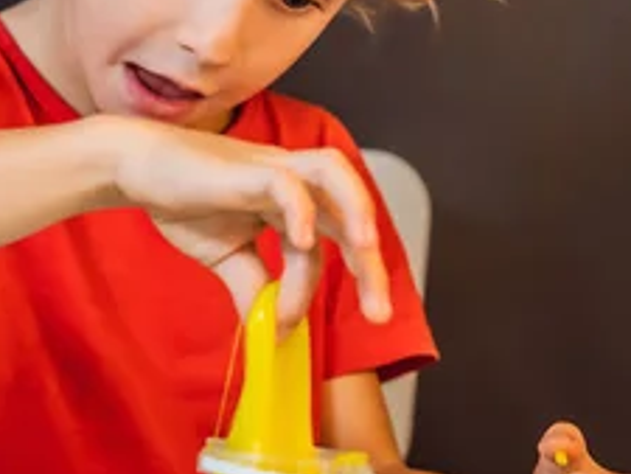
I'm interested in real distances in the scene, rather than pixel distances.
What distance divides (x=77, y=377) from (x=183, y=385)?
0.23 feet

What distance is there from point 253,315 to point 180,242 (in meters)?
0.07

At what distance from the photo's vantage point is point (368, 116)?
1.68m

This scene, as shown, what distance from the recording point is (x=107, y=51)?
1138mm

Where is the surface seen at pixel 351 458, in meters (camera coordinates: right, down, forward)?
(0.02, 0.09, 0.84)

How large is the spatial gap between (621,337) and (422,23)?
12.8 inches

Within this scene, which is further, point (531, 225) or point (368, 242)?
point (531, 225)

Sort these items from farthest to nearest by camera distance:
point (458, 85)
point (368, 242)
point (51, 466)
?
point (458, 85) → point (51, 466) → point (368, 242)

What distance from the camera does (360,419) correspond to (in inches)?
52.0

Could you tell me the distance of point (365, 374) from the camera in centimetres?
133

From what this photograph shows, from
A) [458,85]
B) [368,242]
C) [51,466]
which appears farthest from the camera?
[458,85]

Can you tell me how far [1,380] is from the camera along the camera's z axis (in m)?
1.25

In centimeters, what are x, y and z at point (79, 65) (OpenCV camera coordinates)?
(-15, -11, 127)

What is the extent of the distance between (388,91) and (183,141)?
87cm

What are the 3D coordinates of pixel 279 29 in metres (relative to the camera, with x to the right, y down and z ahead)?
(-0.02, -0.12, 1.11)

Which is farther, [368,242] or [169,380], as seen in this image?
[169,380]

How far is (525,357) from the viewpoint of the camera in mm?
1707

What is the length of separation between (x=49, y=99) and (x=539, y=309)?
584mm

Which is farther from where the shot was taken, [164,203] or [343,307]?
[343,307]

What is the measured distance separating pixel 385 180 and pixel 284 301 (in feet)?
2.42

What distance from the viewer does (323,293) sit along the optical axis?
1336 mm

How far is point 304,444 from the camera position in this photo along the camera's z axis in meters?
0.83

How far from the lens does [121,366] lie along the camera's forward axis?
127 centimetres
